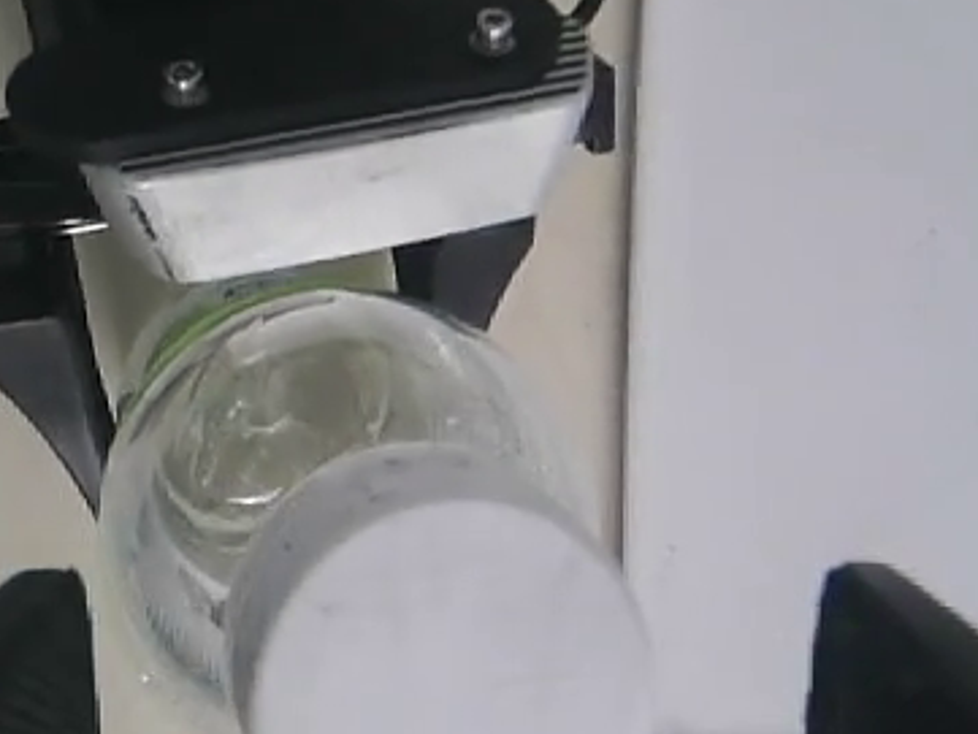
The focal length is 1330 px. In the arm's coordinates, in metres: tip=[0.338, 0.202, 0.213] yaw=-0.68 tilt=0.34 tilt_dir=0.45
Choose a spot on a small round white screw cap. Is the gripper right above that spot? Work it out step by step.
Small round white screw cap: at (442, 708)
Going straight down, the gripper lands at: (459, 668)
Error right in the image ≈ -0.002 m
Error up in the image ≈ -0.004 m
Image right, in the arm's axes = (cos(yaw), sin(yaw)) = (cos(-0.68), sin(-0.68)) = (0.778, -0.629)
Image up, in the arm's axes = (-sin(yaw), cos(yaw)) = (0.629, 0.778)
Move = error right × image right + error up × image up = -0.002 × (0.778, -0.629) + (-0.004) × (0.629, 0.778) = (-0.004, -0.002) m
New position = tip + move = (0.338, 0.202) + (-0.004, -0.002) = (0.334, 0.200) m
Length of the move = √((-0.004)² + (-0.002)²) = 0.004 m
Lined up (within 0.02 m)? 0.004 < 0.02, so yes
